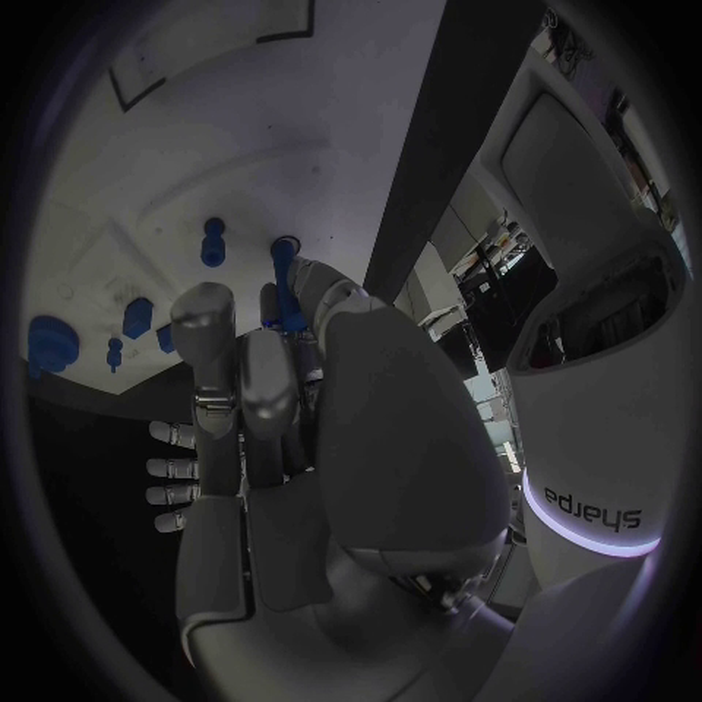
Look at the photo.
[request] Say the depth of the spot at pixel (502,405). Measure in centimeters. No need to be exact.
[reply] 236 cm
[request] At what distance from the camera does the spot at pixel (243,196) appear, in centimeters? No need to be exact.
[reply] 9 cm
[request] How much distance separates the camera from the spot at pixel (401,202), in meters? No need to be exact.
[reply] 0.15 m
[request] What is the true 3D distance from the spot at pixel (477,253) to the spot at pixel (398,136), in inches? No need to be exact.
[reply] 42 in
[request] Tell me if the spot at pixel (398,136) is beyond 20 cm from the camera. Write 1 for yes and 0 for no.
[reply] 0
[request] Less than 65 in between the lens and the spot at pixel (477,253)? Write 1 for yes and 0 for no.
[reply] 1
